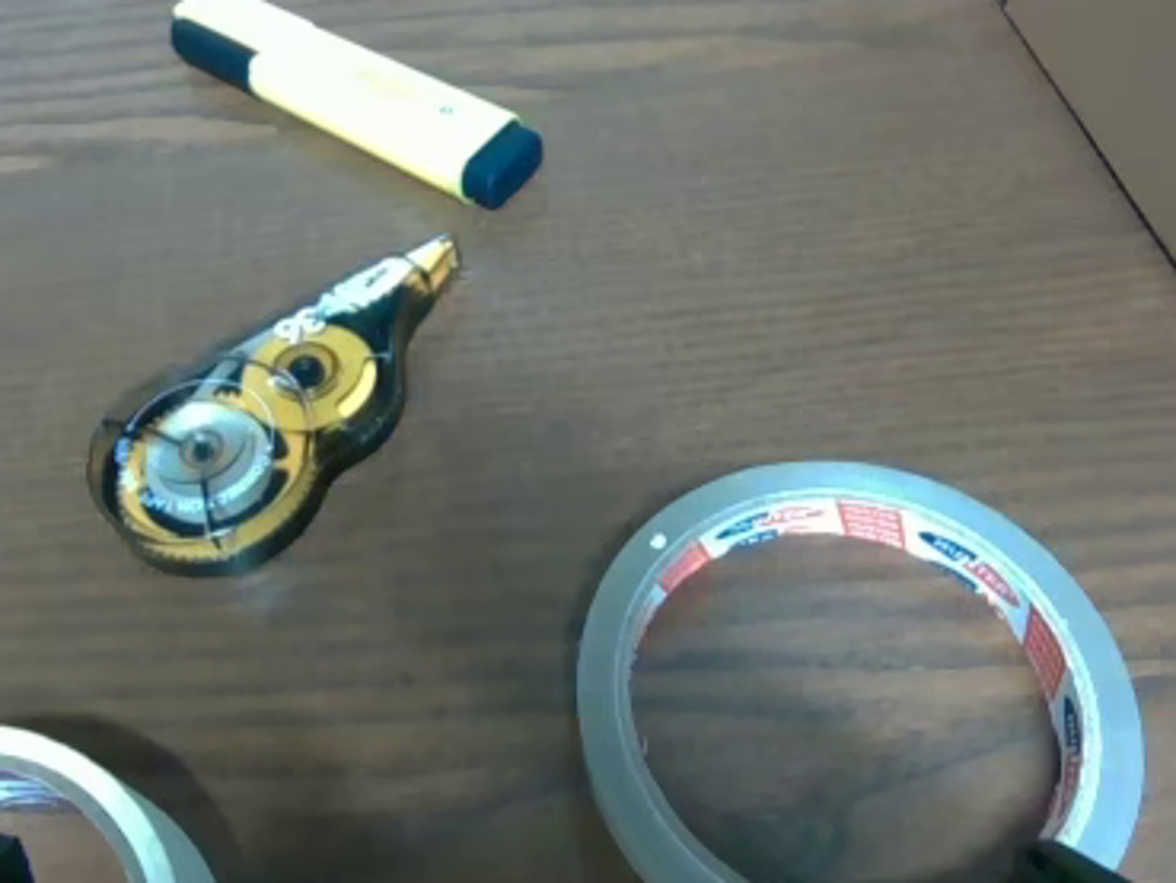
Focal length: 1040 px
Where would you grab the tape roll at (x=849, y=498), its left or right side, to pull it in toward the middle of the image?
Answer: left
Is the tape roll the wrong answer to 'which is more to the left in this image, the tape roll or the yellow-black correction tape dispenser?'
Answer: yes
